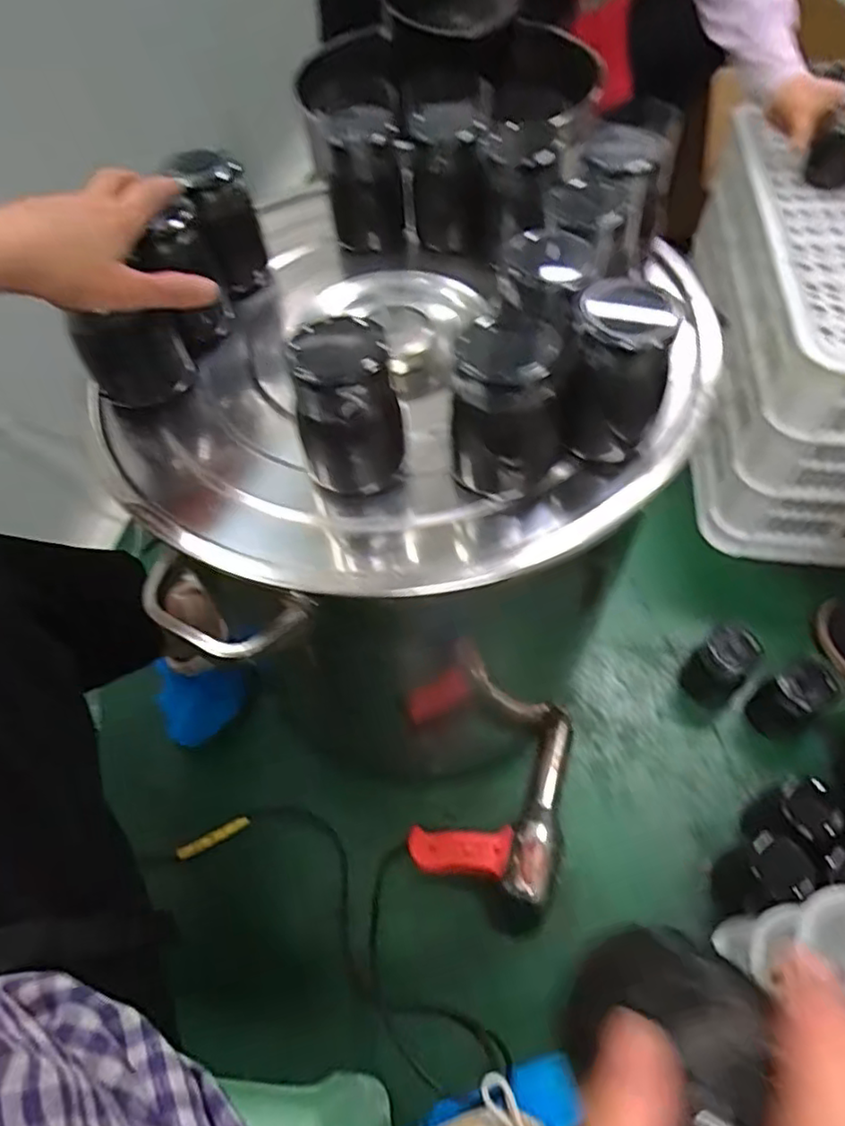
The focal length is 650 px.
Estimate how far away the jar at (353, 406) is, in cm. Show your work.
Opposite edges: (329, 316), (365, 497)
Real size ≈ 11.1 cm
Size in the image = sqrt((365 - 329)^2 + (497 - 316)^2) = 185 px
Depth = focal length * real size / size in the image = 650 * 11.1 / 185 = 39.0 cm
